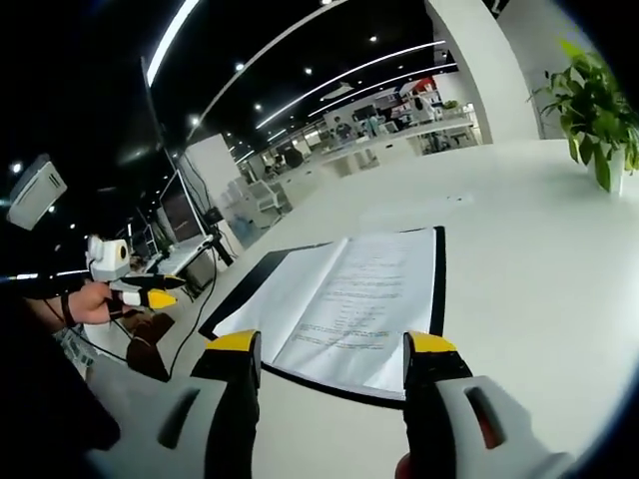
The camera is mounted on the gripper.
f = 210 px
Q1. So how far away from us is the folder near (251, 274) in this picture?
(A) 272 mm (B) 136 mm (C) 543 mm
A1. C

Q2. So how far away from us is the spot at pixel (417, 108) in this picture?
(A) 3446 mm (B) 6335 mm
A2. A

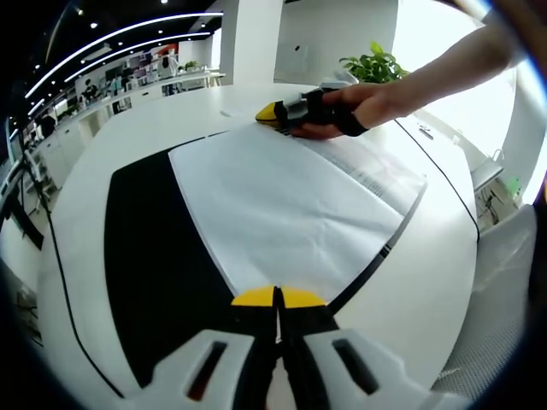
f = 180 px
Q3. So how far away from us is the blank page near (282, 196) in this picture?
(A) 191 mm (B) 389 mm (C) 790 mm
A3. A

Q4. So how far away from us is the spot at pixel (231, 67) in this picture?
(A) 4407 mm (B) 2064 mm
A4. B

